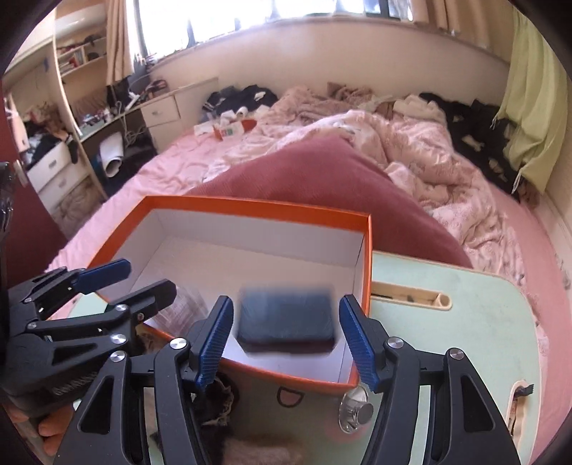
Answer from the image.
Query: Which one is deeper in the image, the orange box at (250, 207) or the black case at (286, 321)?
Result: the orange box
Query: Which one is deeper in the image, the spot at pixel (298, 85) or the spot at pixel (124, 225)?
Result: the spot at pixel (298, 85)
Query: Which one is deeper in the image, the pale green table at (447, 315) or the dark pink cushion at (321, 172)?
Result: the dark pink cushion
